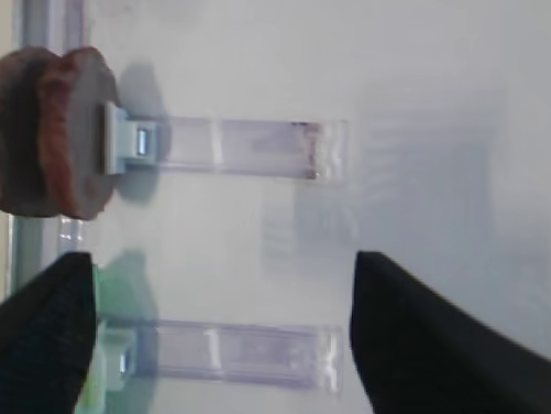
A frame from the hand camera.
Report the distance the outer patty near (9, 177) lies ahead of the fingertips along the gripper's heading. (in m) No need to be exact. 0.14 m
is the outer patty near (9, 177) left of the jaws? yes
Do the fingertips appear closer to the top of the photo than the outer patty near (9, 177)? no
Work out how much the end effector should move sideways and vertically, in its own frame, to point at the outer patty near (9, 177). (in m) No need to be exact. 0.10 m to the left and 0.03 m down
